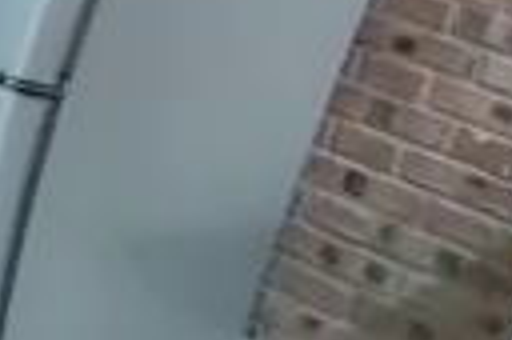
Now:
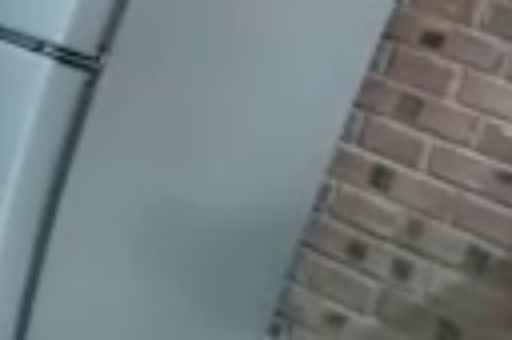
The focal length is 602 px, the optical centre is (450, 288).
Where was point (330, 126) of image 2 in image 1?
[301, 132]
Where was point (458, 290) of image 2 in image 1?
[430, 293]
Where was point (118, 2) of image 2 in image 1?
[78, 27]
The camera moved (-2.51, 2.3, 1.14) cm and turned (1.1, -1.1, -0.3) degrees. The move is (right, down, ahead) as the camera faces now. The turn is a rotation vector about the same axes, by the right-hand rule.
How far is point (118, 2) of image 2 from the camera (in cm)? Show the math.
Match in image 1: (78, 27)
Lens distortion: too large to triangulate
Estimated depth ≈ 37.3 cm
